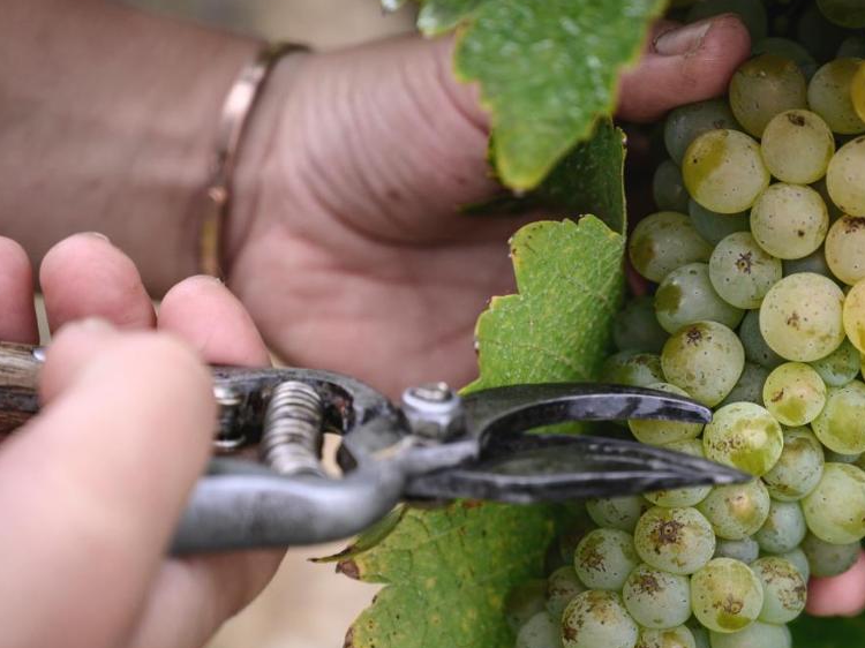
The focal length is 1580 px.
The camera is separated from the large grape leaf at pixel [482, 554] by 250 mm.
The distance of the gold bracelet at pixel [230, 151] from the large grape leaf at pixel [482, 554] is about 150 mm.
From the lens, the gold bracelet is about 359 mm away.
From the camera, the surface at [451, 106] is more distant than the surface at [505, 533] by 54 mm.
